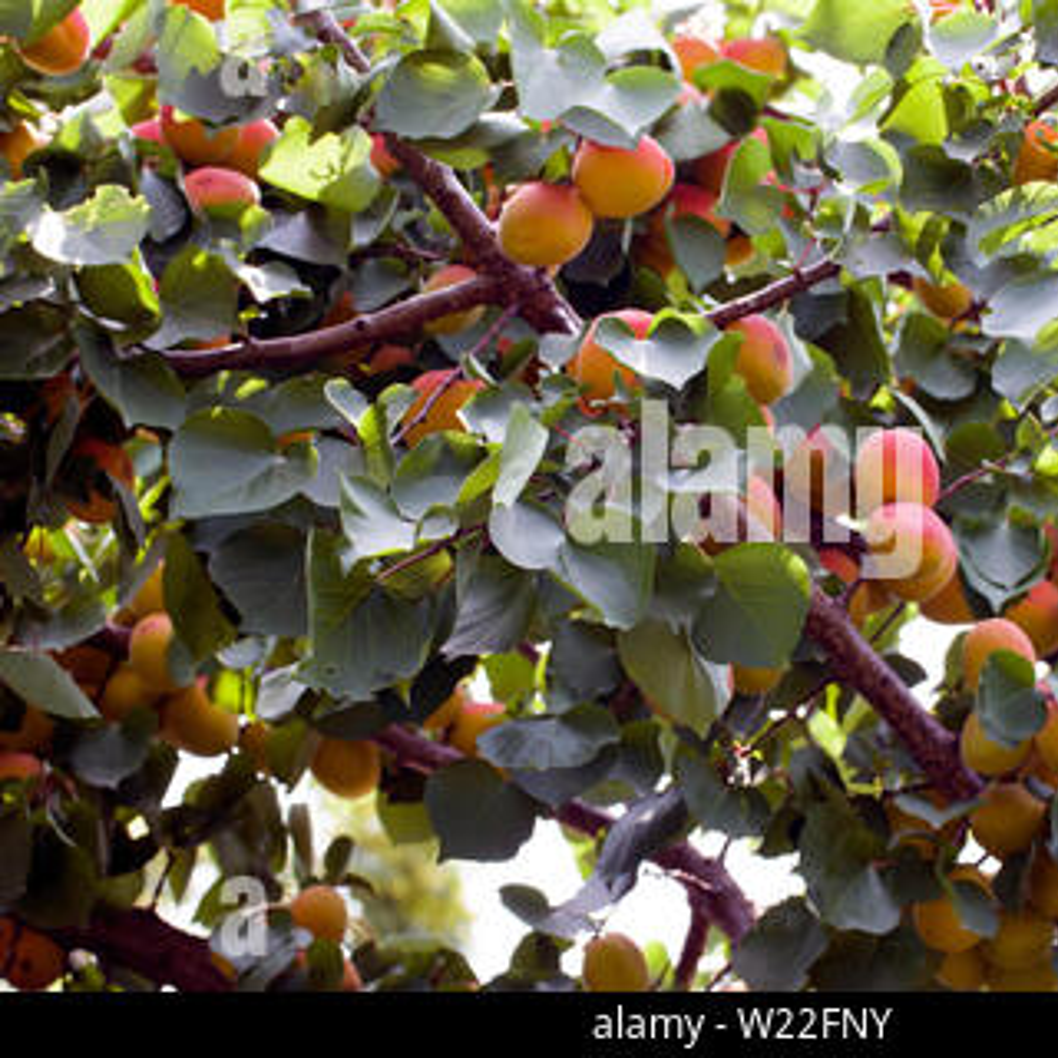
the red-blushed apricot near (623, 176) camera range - 41.5 inches.
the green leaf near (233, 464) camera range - 40.9 inches.
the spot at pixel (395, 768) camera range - 54.1 inches.
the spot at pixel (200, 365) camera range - 43.7 inches.
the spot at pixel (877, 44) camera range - 42.2 inches.
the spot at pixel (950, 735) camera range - 47.8 inches.
